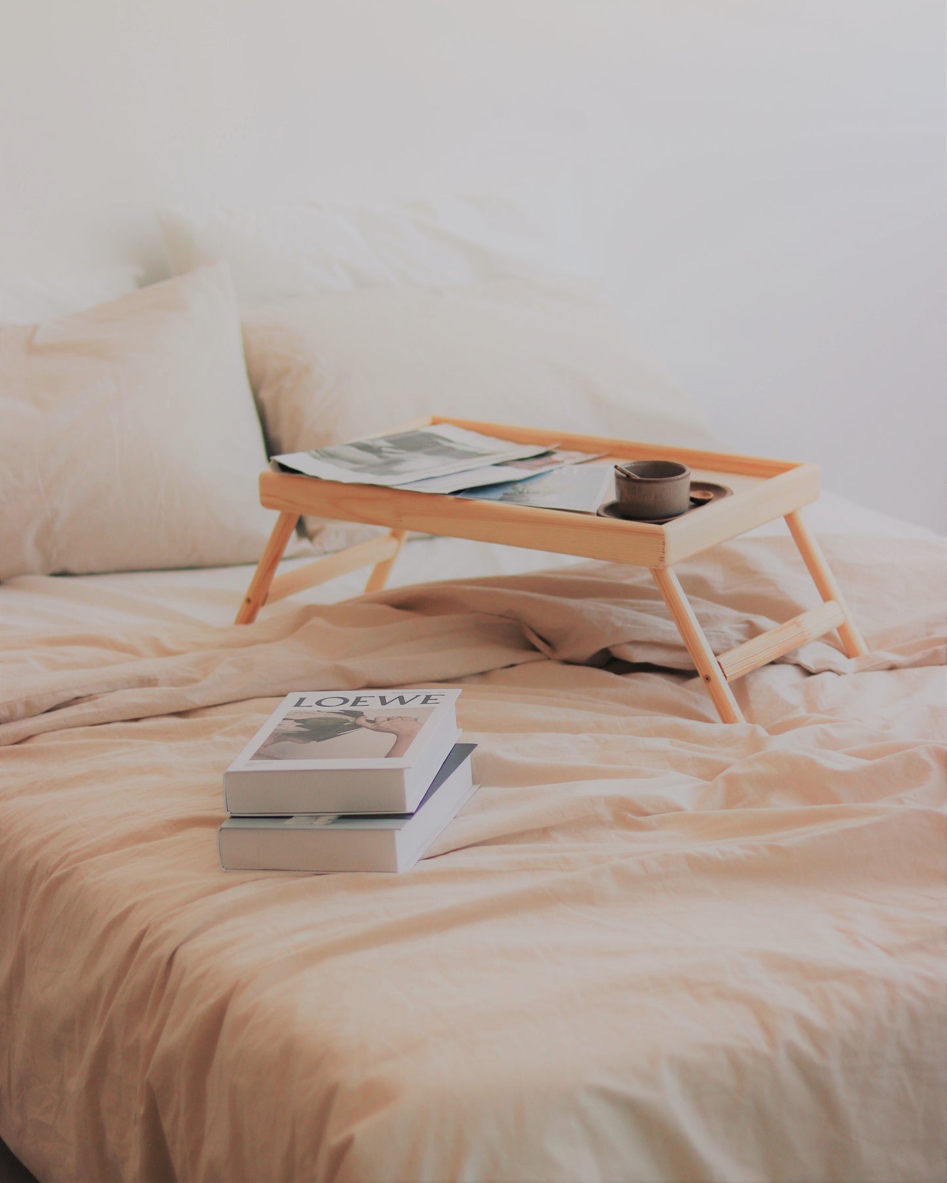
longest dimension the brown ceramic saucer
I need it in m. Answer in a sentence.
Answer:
I make the brown ceramic saucer about 0.13 m.
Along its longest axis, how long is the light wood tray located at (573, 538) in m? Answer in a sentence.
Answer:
I'd put the light wood tray located at (573, 538) at 0.55 m.
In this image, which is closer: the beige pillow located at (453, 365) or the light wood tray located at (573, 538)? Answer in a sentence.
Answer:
The closer one is the light wood tray.
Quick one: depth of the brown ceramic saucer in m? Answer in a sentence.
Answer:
The brown ceramic saucer sits about 1.76 m away.
